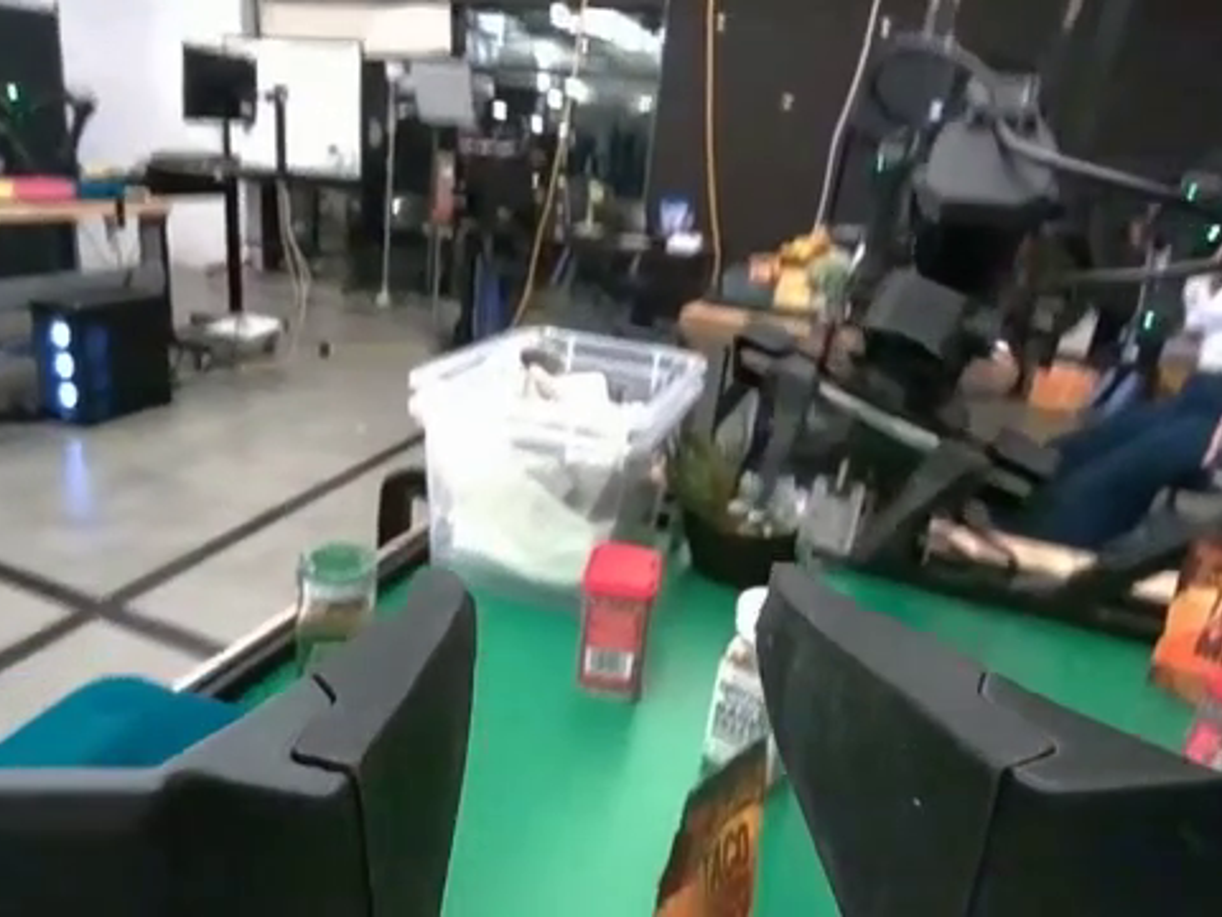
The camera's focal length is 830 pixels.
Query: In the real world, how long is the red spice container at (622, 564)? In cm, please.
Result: 10.1 centimeters
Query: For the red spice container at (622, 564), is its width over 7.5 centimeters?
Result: No
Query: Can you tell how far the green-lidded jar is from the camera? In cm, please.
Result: 46.8 centimeters
